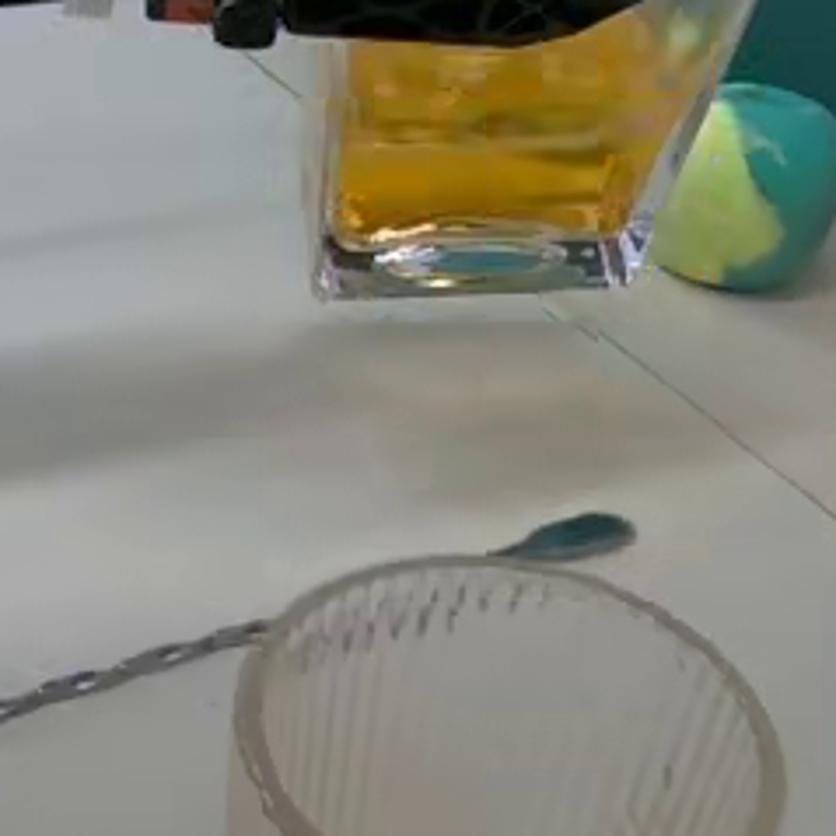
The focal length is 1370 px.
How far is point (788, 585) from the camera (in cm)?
34.9
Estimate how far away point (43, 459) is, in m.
0.37
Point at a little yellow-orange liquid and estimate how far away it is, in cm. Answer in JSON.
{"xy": [536, 138], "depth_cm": 35.6}
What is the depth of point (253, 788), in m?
0.16
